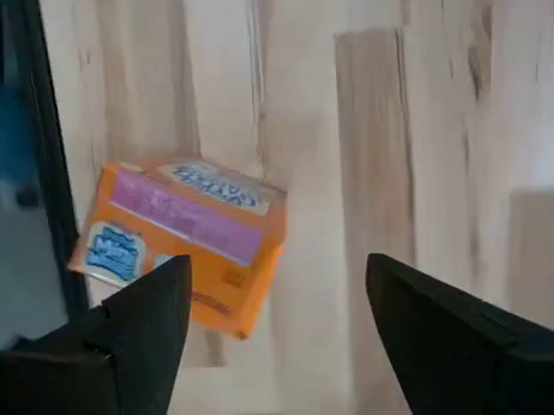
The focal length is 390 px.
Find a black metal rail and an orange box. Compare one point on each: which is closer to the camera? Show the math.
Black metal rail: at (49, 167), depth ≈ 27.2 cm
Orange box: at (181, 244), depth ≈ 13.5 cm
Depths: 13.5 < 27.2
Closer: orange box
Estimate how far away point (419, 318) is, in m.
0.079
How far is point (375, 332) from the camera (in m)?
0.264
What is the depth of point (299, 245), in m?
0.260
